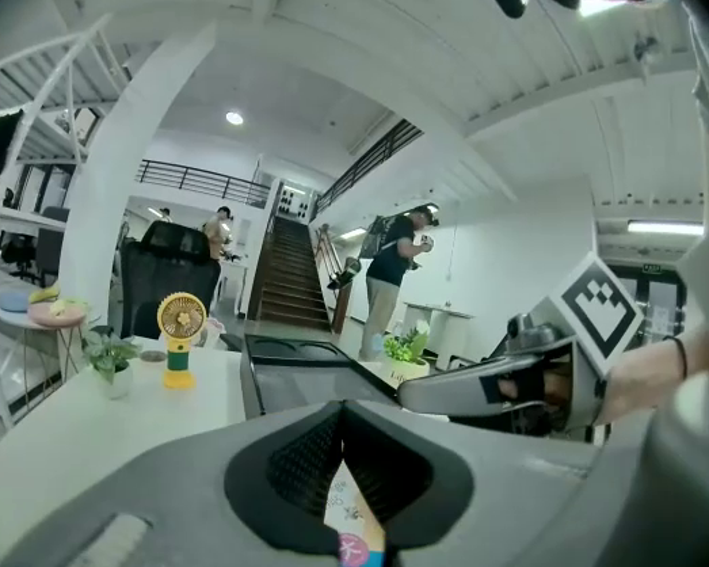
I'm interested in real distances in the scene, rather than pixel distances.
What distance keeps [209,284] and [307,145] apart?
22.909ft

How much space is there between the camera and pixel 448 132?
5.448 ft

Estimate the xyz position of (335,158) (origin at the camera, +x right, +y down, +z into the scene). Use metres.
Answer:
(-0.624, -4.419, 6.653)

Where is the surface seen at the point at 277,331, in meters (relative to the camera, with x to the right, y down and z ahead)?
(-1.035, 0.638, 2.579)

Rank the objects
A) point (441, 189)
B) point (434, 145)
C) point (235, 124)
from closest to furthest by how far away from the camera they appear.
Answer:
point (434, 145) < point (441, 189) < point (235, 124)

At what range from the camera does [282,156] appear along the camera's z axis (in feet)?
21.61

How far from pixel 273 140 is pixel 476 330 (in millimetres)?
7641

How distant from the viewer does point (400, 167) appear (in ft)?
8.99

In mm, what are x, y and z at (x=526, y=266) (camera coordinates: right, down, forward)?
(2125, -246, 2140)

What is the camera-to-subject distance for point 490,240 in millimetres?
2655

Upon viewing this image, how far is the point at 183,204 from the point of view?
4.92 meters

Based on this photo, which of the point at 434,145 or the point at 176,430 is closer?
the point at 176,430

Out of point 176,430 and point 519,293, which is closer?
point 176,430

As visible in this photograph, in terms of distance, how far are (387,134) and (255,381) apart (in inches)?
173.63

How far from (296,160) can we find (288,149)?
521 mm

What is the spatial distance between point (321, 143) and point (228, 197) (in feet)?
11.41

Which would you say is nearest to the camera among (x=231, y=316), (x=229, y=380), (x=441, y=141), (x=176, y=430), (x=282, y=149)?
(x=176, y=430)

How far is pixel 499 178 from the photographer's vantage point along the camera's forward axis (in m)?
2.07

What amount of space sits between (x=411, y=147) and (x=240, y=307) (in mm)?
3245

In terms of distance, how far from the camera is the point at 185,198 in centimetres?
492.4

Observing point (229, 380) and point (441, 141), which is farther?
point (441, 141)

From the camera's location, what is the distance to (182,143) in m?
4.65

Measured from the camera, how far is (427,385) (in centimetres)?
12.9
